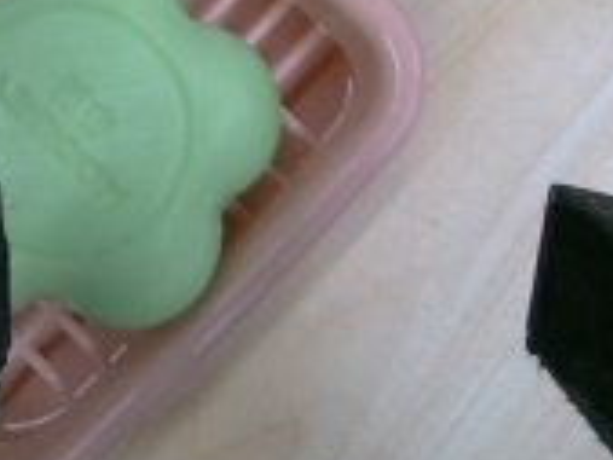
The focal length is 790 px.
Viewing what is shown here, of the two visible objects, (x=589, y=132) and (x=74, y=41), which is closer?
(x=74, y=41)

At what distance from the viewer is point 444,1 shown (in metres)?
0.172

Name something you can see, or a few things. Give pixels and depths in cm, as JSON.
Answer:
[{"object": "pink rectangular soap dish", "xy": [350, 5], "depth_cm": 13.9}, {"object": "pale green bar", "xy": [77, 121], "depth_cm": 11.4}]

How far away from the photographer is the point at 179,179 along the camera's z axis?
11.7 cm

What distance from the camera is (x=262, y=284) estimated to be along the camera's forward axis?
0.457 ft

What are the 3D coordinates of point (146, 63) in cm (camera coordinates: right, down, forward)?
(-2.4, -2.5, 11.5)

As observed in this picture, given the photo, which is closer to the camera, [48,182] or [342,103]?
[48,182]

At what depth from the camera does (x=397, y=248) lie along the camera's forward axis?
0.175 meters

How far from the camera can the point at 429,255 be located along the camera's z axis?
176mm

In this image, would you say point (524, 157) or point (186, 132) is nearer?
point (186, 132)

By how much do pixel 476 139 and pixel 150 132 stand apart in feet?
0.277

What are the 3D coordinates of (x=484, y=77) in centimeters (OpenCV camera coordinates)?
(3.8, -3.3, 17.4)

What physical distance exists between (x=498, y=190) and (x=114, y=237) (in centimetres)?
9.3

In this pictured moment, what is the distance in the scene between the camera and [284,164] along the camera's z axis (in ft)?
0.503

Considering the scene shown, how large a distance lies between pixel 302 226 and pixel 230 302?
18 millimetres

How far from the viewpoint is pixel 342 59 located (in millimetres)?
154

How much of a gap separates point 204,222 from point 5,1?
0.046 m

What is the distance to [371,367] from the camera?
17.6 centimetres
